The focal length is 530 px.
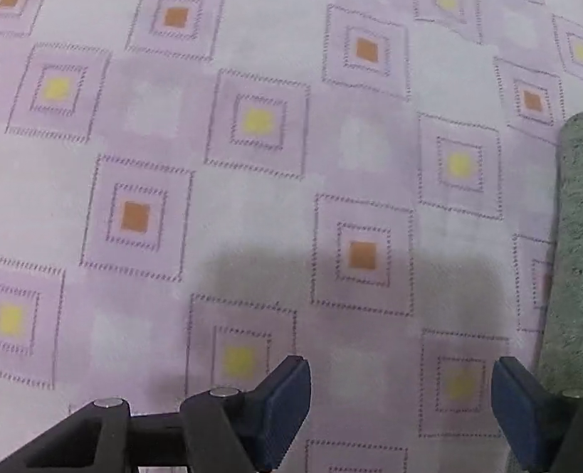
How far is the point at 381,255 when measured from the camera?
0.18 meters

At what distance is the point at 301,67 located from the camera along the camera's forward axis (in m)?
0.21

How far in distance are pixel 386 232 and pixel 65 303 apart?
0.369ft

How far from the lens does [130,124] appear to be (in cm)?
18.4

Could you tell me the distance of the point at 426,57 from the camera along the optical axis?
222 mm

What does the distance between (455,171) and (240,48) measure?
9.8 centimetres

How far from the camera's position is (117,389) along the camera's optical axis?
0.516 ft

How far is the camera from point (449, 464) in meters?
0.17

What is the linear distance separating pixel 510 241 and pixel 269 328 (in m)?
0.10

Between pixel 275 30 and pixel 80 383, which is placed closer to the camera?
pixel 80 383

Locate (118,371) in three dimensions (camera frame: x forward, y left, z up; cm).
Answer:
(15.9, 5.5, -4.1)

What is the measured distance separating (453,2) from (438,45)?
0.03m

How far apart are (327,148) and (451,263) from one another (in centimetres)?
6.2

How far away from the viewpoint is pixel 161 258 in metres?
0.17

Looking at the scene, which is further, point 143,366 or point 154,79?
point 154,79

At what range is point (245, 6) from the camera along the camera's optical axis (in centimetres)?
21.6

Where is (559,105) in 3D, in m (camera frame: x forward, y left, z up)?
(0.227, -0.124, 0.064)

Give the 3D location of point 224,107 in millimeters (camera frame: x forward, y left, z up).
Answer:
(195, 26, 47)

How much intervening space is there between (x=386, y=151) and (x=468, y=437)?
0.359 feet

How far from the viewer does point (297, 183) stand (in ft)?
0.62

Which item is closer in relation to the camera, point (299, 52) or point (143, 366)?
point (143, 366)
